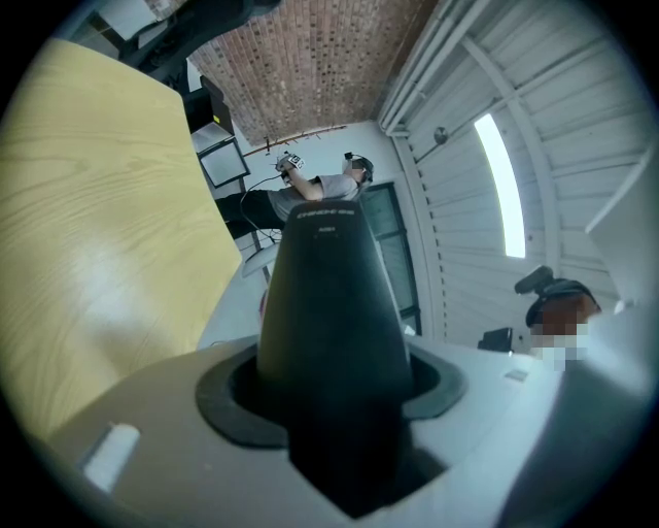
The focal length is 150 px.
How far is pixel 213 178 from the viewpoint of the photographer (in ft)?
4.208

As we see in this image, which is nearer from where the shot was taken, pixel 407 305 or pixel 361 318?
pixel 361 318

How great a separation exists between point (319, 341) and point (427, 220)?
2764 millimetres

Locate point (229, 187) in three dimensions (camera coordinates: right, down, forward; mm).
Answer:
(-1390, -961, 1776)

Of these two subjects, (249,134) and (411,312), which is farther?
(411,312)

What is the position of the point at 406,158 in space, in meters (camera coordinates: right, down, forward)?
(1.208, -1.624, 2.134)

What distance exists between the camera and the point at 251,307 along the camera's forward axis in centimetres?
166.3

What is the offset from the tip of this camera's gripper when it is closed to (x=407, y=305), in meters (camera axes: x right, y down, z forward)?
(1.533, 0.922, 2.813)

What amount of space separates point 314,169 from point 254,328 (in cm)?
231.2

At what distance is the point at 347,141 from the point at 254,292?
2.636 metres

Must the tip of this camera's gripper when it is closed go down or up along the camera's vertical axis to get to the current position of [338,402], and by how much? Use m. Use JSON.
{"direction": "down", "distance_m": 0.034}

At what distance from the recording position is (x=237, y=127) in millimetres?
1482

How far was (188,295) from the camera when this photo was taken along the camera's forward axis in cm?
23.7

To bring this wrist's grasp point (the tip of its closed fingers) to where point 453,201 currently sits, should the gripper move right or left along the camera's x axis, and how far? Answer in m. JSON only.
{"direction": "right", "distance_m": 1.596}

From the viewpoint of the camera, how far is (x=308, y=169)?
2.171 meters

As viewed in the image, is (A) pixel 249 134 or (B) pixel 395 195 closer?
(A) pixel 249 134

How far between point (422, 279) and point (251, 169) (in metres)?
3.447

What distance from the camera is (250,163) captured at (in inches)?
81.80

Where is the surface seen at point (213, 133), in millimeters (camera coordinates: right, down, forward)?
(-1008, -1064, 916)

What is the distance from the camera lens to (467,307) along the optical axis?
5.937ft

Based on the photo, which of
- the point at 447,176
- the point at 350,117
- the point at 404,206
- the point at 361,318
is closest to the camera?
the point at 361,318

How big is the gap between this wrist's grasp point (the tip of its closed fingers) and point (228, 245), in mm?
474

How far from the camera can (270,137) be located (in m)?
1.947

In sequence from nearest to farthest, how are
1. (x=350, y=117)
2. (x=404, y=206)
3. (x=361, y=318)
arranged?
(x=361, y=318), (x=350, y=117), (x=404, y=206)

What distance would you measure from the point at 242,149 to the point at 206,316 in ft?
8.318

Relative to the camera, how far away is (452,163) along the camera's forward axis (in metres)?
1.460
